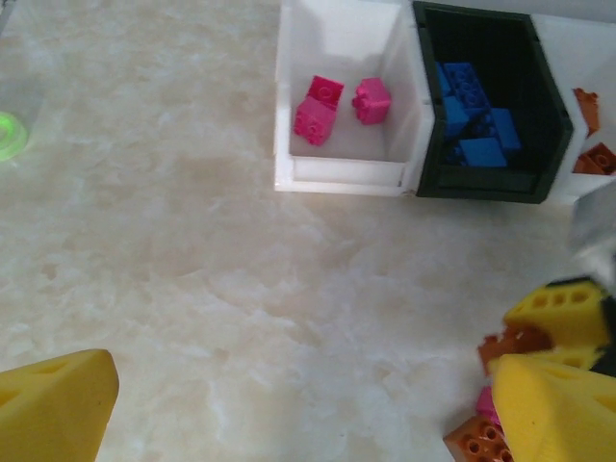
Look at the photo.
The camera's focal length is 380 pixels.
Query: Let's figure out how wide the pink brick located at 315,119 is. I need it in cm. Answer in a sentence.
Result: The physical width of the pink brick located at 315,119 comes out to 3.6 cm.
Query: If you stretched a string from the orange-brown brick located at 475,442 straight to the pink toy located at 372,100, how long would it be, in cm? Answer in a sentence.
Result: Going straight from the orange-brown brick located at 475,442 to the pink toy located at 372,100 covers 29.0 cm.
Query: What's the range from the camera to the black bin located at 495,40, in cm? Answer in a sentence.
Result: The range from the camera to the black bin located at 495,40 is 37.6 cm.
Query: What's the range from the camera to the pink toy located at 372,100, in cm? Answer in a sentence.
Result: In camera coordinates, the pink toy located at 372,100 has a depth of 35.5 cm.
